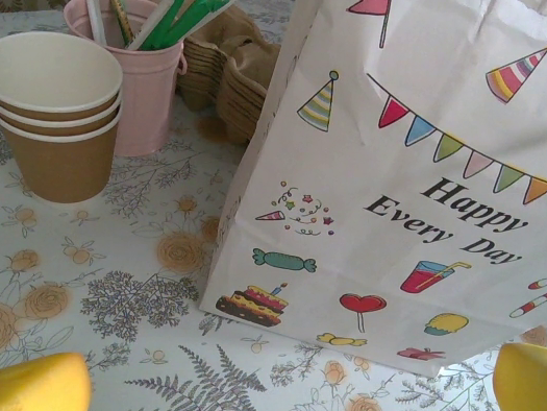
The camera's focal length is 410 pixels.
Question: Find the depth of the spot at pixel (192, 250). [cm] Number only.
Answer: 36

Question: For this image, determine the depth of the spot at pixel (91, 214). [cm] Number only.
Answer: 35

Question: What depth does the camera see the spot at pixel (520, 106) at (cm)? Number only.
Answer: 16

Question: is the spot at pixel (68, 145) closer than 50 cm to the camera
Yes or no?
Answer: yes

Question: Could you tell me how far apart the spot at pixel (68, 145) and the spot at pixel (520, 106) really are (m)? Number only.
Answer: 0.27

